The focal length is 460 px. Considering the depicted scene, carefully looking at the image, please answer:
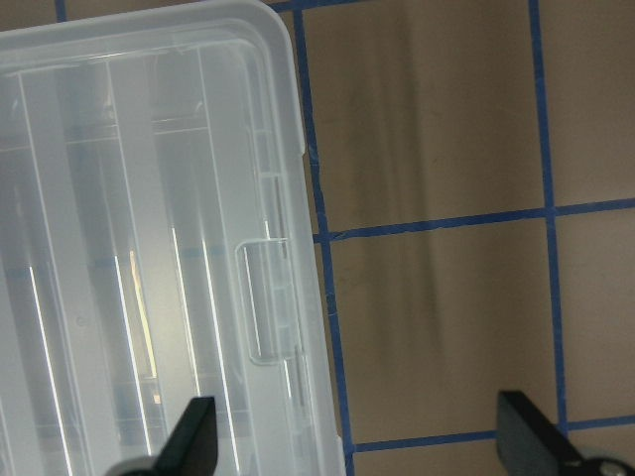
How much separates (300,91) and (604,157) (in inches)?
12.60

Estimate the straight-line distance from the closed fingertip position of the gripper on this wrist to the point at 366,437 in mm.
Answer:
392

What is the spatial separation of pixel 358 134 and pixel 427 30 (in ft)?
0.404

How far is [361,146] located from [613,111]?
0.258 metres

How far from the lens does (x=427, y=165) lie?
478 mm

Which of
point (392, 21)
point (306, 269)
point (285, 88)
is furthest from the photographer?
point (392, 21)

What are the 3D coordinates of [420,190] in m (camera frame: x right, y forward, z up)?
(0.105, 0.481, 0.049)

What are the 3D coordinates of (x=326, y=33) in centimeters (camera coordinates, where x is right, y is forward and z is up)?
(0.7, 46.5, 20.7)

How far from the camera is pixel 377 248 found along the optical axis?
48.9 centimetres

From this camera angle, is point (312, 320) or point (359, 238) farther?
point (359, 238)

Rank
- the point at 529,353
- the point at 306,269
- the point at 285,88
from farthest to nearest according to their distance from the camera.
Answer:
the point at 529,353, the point at 306,269, the point at 285,88

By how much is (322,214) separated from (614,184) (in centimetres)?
30.3

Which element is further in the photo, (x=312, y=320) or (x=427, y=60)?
(x=427, y=60)

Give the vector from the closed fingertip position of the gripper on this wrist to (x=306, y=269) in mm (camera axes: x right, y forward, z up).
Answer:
(-21, 158, 36)

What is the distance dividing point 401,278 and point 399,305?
1.19 inches

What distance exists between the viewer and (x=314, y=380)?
1.069ft

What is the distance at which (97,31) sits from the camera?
0.314 m

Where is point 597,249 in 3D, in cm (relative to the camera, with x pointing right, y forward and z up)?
(29.2, 48.3, -1.2)

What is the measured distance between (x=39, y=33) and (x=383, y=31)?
1.001ft

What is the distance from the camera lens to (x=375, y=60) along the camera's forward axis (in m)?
0.468

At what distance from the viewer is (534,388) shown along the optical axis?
0.501 metres

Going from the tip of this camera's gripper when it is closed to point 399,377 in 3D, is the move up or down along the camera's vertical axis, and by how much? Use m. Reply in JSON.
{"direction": "down", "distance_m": 0.095}

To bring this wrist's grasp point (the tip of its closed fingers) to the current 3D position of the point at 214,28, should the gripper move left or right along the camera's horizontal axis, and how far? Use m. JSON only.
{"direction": "left", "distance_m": 0.082}

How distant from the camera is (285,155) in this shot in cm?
30.6

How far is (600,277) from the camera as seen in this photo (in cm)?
48.6

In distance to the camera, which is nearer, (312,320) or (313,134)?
(312,320)

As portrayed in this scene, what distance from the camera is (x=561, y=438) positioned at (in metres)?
0.115
